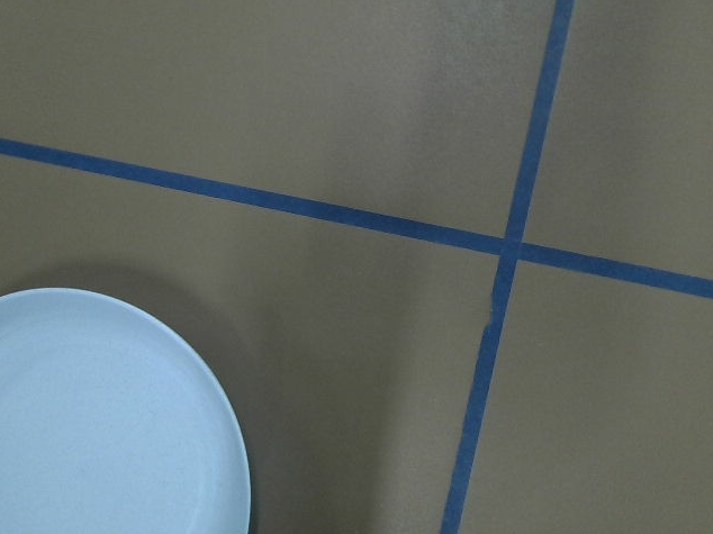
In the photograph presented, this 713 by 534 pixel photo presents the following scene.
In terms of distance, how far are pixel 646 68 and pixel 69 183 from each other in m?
0.35

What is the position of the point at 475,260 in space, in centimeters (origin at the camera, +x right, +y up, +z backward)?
(6.7, 0.4, -29.5)

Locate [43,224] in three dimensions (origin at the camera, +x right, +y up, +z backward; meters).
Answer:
(-0.196, 0.027, -0.325)

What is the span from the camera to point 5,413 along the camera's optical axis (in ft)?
1.04

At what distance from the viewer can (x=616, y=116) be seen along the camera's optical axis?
287 mm

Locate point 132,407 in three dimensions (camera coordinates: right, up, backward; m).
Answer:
(-0.133, -0.084, -0.309)

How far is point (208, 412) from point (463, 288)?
6.36 inches

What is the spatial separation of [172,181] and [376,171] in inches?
4.87

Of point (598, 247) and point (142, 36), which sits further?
point (142, 36)

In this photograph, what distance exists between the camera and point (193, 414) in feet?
0.99

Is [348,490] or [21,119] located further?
[21,119]

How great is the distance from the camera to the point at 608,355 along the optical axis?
286 millimetres

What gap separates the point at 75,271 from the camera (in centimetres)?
32.3

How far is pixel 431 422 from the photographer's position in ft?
0.97

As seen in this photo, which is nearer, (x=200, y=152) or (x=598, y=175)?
(x=598, y=175)

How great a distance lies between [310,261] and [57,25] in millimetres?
221

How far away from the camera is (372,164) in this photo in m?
0.30

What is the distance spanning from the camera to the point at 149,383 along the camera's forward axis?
308 millimetres

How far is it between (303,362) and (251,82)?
6.68 inches

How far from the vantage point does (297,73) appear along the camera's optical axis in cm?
30.8

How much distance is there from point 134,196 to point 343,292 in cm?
14.2
